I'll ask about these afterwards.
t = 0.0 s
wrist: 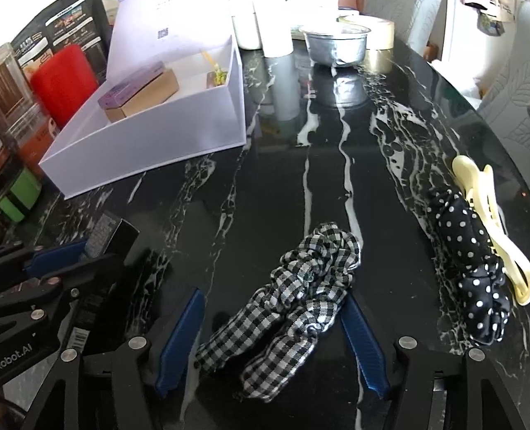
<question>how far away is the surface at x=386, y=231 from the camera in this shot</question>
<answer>5 inches.</answer>
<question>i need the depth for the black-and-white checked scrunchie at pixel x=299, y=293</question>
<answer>4 inches.</answer>
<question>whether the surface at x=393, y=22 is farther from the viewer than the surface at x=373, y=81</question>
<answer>Yep.</answer>
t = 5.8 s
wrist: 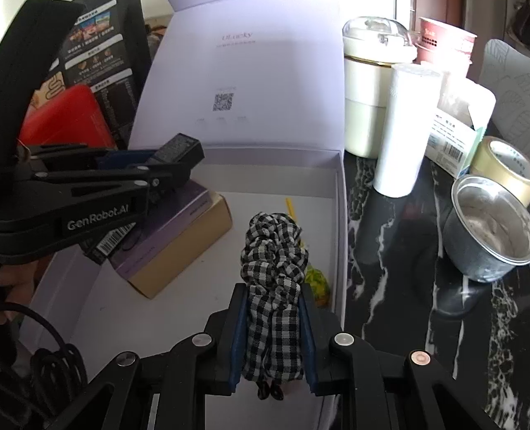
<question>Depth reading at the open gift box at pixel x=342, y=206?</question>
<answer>7 inches.</answer>
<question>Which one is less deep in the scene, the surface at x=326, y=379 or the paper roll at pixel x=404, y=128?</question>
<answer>The surface at x=326, y=379.</answer>
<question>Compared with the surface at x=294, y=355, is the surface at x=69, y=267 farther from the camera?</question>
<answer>Yep.</answer>
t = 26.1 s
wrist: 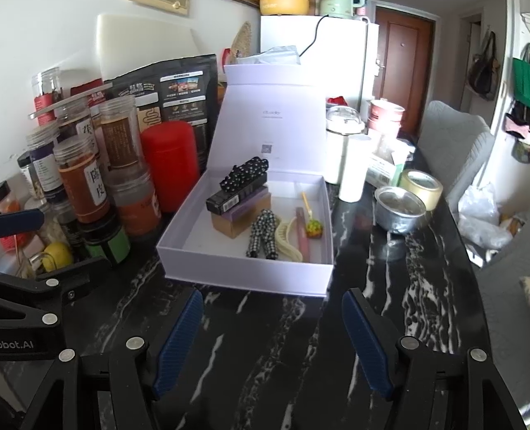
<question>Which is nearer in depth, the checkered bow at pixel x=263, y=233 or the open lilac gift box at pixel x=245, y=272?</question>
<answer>The open lilac gift box.</answer>
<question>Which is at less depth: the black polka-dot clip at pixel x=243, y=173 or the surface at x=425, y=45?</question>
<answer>The black polka-dot clip at pixel x=243, y=173.</answer>
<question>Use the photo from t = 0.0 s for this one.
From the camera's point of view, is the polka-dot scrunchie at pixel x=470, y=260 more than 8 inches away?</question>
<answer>Nope.</answer>
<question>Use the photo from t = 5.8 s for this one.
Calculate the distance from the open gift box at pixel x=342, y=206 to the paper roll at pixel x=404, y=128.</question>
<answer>4 inches.</answer>
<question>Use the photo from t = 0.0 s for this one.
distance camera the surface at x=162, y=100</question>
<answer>12 inches.</answer>
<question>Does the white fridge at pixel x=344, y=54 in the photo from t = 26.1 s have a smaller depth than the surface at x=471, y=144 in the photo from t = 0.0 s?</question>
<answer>Nope.</answer>
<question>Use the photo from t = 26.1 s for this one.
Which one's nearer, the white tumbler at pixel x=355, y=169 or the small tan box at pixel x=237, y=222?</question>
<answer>The small tan box.</answer>
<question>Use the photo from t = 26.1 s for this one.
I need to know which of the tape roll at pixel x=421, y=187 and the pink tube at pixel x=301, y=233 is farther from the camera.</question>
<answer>The tape roll.</answer>
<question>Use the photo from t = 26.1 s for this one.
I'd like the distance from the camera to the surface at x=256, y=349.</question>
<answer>10 inches.</answer>
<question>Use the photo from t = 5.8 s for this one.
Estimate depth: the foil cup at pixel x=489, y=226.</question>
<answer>7 inches.</answer>
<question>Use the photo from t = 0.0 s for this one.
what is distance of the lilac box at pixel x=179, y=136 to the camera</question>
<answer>8 inches.</answer>
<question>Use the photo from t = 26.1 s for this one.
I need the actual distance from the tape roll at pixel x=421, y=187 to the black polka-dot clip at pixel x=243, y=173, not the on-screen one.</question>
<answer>14 inches.</answer>
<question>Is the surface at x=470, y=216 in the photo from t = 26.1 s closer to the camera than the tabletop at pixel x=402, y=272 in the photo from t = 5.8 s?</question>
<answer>Nope.</answer>
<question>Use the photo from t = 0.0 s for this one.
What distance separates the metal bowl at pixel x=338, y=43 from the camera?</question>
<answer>10 inches.</answer>
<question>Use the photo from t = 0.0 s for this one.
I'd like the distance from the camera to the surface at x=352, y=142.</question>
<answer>8 inches.</answer>
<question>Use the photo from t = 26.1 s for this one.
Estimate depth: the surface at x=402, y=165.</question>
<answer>19 inches.</answer>
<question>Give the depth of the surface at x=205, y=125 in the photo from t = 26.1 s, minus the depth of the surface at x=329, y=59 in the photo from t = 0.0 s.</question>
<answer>8 inches.</answer>
